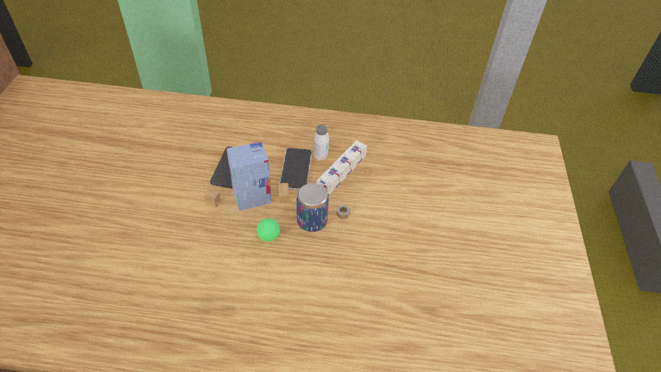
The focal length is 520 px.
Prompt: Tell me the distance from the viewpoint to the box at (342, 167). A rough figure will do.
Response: I'd say 1.4 m.

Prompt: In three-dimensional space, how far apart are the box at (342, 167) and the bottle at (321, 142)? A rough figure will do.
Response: The distance is about 0.1 m.

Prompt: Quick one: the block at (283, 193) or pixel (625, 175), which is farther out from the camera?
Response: Pixel (625, 175) is farther.

